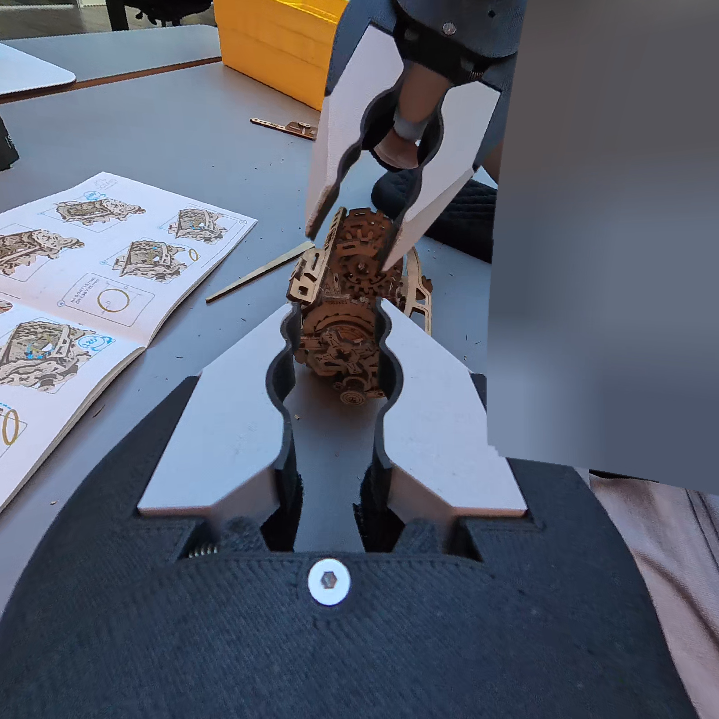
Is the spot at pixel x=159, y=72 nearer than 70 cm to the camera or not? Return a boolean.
True

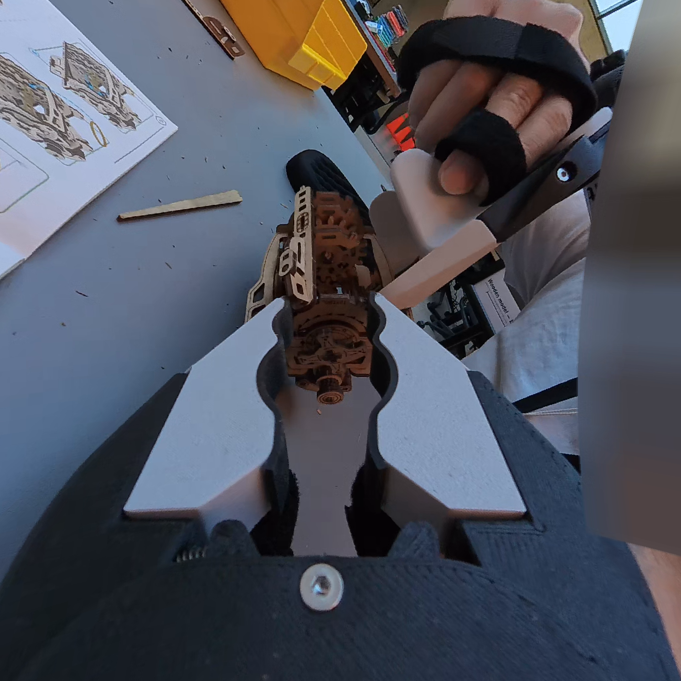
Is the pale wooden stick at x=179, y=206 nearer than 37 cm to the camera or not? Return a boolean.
True

